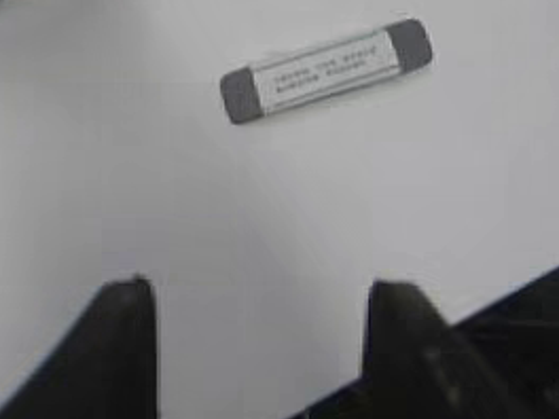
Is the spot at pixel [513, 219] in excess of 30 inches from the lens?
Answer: No.
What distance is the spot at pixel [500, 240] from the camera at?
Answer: About 12.7 inches.
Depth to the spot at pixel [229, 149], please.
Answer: About 12.1 inches.
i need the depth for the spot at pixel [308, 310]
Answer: About 12.1 inches.
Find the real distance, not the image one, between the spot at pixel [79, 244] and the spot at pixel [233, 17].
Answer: About 3.2 inches.
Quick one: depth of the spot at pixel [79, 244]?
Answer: About 11.6 inches.
